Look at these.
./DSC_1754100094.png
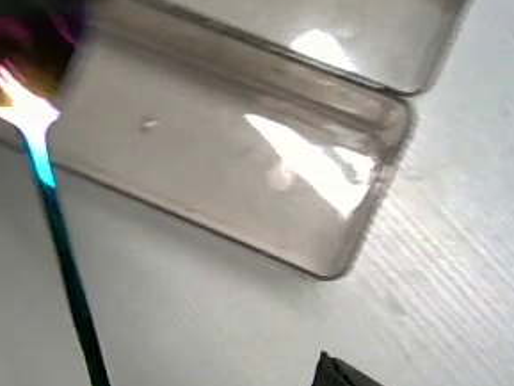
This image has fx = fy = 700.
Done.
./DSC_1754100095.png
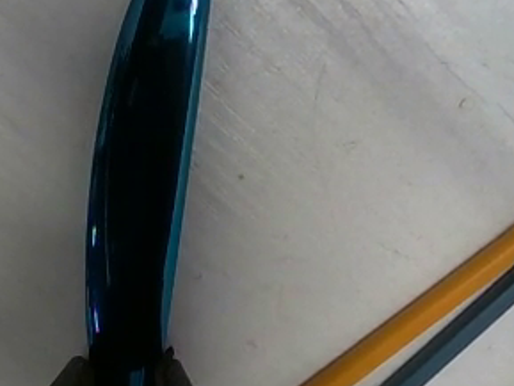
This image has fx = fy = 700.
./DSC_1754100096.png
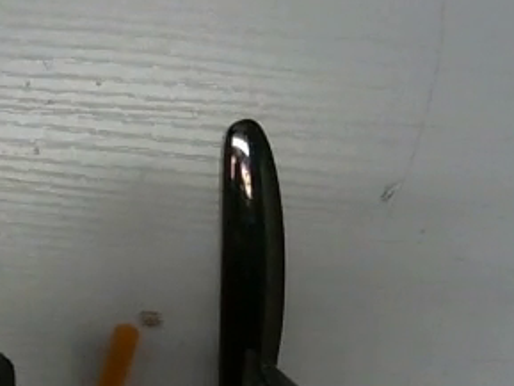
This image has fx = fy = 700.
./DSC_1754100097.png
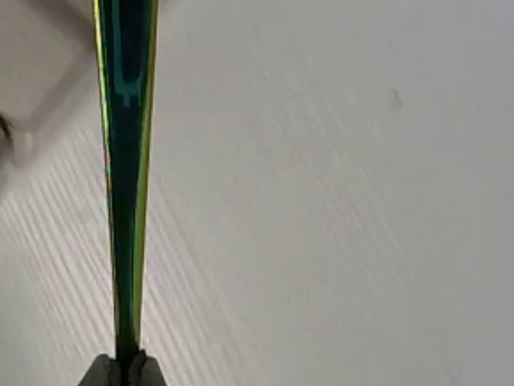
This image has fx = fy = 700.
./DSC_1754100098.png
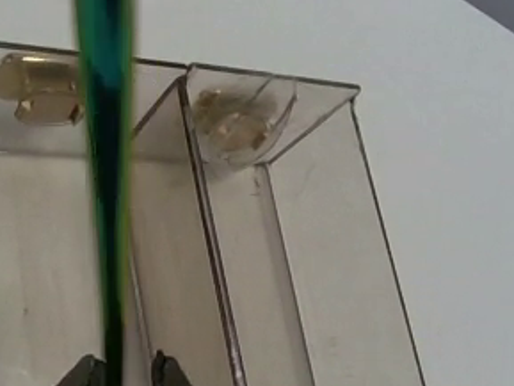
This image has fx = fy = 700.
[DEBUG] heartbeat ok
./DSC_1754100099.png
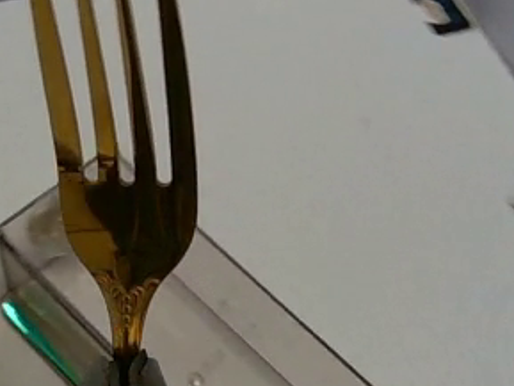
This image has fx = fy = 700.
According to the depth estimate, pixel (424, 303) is 17.0 inches from the camera.
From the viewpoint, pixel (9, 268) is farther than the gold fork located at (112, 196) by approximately 8.9 inches.
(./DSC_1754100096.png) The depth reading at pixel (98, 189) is 7.3 inches.
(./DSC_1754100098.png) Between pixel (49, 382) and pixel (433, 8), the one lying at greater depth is pixel (433, 8).
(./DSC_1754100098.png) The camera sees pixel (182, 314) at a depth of 9.9 inches.
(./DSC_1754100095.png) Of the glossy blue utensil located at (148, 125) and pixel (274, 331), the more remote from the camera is pixel (274, 331).
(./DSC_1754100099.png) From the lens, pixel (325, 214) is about 17.8 inches away.
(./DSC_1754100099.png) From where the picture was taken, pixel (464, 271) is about 17.7 inches away.
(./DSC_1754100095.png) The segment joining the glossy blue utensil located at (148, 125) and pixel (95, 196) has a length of 0.7 inches.
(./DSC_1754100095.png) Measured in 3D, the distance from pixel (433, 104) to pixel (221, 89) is 1.5 inches.
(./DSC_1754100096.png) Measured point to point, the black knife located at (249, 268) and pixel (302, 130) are 1.6 inches apart.
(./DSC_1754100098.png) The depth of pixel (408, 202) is 15.1 inches.
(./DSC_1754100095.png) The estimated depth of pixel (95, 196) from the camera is 4.9 inches.
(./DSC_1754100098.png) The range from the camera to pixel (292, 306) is 12.3 inches.
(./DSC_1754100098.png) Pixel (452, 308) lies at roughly 14.5 inches from the camera.
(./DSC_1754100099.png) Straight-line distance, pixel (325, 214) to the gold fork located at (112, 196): 13.0 inches.
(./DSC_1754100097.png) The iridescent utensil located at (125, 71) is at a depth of 4.9 inches.
